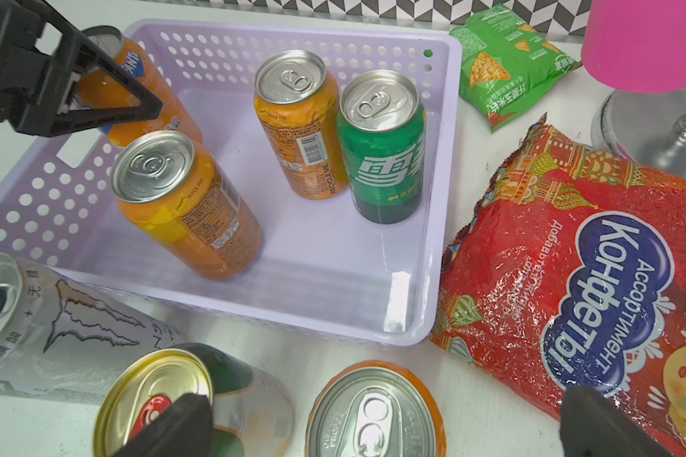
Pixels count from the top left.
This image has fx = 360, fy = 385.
Operator: So is the silver can at pixel column 8, row 330 left of the fingers, or right of them?
Robot: left
Operator: which way to nudge the arm for the red snack bag at pixel column 619, row 282, left or right
Robot: right
Operator: How far are you from the lavender basket at pixel column 341, row 275? Measure from the fingertips. Report lengths in mm.
Robot: 213
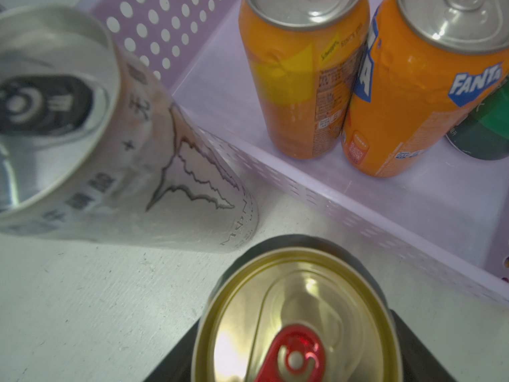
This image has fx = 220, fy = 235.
Operator: So is the basket at pixel column 446, row 215 left of the fingers, or right of them?
Robot: right
Operator: How far are you from the gold-topped can at pixel column 297, row 318? Measure from the fingertips. Report lengths in mm.
Robot: 33
